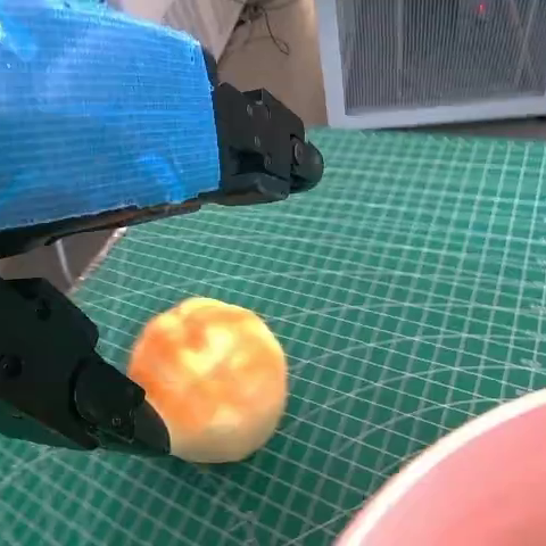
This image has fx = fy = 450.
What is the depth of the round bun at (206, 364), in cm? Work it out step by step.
True size ~ 7.4 cm
Endpoints: (175, 308), (254, 450)
Apparent size = sqrt((254 - 175)**2 + (450 - 308)**2) = 162 px
Depth = focal length * true size / apparent size = 450 * 7.4 / 162 = 20.6 cm
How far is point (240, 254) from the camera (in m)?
0.285
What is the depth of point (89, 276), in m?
0.308
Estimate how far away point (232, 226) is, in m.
0.304
